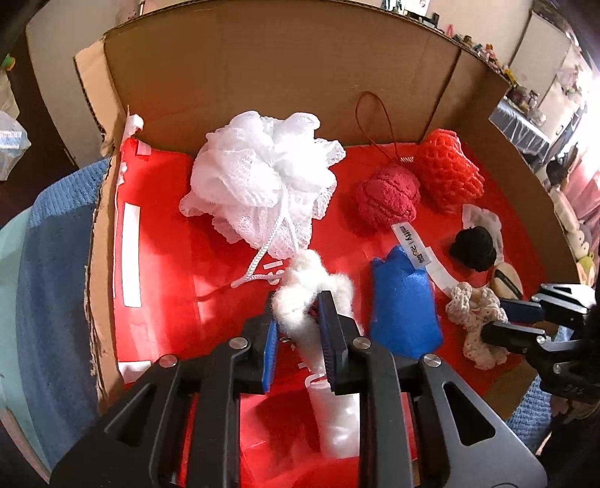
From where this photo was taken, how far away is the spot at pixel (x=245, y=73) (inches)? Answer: 4.6
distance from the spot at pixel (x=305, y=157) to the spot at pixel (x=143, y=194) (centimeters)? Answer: 10.1
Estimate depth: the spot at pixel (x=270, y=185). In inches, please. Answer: 4.5
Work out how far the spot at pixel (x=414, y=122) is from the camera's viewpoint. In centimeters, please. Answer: 20.1
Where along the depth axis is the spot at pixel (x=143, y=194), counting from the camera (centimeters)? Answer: 11.7
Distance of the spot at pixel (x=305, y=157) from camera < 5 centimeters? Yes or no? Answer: No
